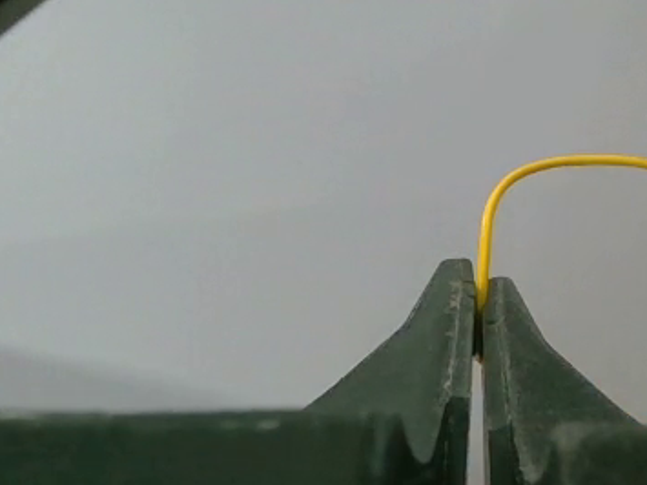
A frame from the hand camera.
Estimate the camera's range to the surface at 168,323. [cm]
around 70.5 centimeters
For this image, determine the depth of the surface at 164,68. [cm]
around 66.3 centimeters
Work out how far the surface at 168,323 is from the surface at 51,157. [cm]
around 16.3 centimeters
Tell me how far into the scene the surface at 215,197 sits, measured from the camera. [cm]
around 68.5 centimeters
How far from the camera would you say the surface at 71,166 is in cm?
around 67.8 centimeters
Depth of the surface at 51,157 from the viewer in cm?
around 67.7 centimeters
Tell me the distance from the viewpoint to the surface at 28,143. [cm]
around 67.5 centimeters
